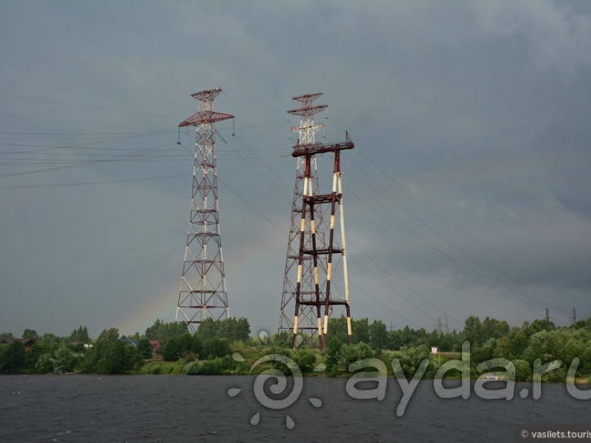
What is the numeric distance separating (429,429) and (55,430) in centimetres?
4104

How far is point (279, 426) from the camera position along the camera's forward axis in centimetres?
7527

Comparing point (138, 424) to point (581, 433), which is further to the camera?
point (138, 424)

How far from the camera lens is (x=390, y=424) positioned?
7639 cm

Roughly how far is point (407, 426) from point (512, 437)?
40.4 ft

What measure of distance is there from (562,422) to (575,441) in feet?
61.9

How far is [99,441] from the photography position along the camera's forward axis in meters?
64.5

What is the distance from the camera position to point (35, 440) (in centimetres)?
6544

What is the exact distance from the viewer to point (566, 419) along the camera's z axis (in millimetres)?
77883

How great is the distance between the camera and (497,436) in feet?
221

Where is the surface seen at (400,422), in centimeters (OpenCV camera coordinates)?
(1235, 2373, 7759)

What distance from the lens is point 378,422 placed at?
78.6 meters

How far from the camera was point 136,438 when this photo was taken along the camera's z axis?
216 feet

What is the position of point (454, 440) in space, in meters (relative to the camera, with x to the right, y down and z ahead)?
(15.64, 21.63, 65.18)

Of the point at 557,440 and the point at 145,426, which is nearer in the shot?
the point at 557,440

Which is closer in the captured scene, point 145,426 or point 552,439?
point 552,439

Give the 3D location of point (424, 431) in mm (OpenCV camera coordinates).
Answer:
(13955, 22747, 71476)

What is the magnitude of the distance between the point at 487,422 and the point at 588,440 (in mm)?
20077

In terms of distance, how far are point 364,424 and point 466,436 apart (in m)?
13.4

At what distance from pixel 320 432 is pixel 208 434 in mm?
12043

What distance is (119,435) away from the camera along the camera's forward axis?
225ft
